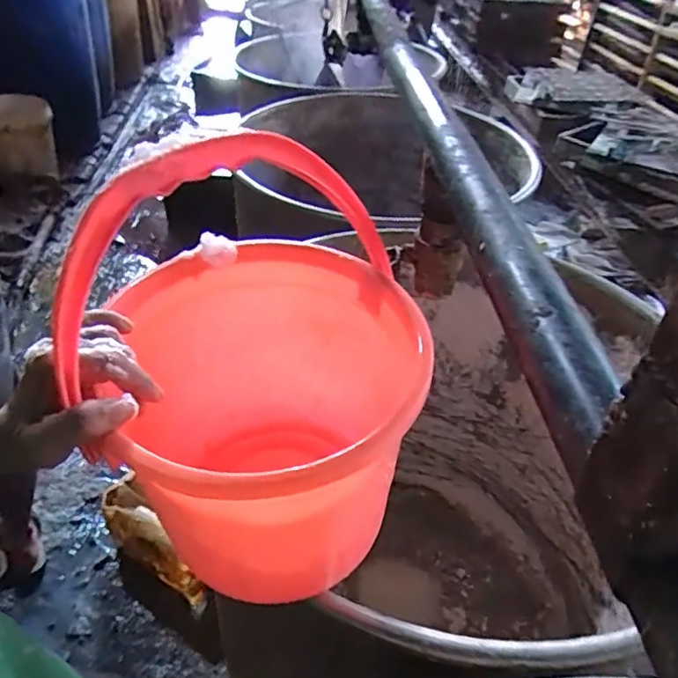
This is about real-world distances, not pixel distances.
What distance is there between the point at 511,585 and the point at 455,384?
1.704 feet

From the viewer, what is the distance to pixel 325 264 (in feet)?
1.863

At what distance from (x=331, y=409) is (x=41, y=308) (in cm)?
211.9

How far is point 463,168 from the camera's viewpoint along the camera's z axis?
21.26 inches

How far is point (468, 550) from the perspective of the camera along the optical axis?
1.531 metres

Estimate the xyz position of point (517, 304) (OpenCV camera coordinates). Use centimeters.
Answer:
(11.6, -2.3, 37.6)

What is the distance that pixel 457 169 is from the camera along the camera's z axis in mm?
547

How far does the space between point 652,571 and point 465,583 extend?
134.9 centimetres

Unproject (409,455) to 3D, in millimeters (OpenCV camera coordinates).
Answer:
(199, 328, 1630)

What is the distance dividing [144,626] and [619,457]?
1.439 metres

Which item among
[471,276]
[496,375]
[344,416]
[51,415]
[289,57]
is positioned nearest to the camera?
[51,415]

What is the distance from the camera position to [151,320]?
60.6 centimetres

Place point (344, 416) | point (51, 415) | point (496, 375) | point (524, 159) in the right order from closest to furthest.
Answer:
point (51, 415), point (344, 416), point (496, 375), point (524, 159)

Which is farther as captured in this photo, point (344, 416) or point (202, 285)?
point (344, 416)

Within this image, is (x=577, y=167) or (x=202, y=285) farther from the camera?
(x=577, y=167)

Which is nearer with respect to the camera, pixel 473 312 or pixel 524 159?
pixel 473 312

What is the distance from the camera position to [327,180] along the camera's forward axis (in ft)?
1.618

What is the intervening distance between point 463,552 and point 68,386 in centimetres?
134.8

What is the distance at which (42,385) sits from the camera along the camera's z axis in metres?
0.420

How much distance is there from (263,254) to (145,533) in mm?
1036

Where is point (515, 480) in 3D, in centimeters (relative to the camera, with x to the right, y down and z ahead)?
(44.7, 35.8, 146.7)

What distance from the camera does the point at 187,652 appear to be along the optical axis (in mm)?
1339

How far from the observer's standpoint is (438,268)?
0.662m
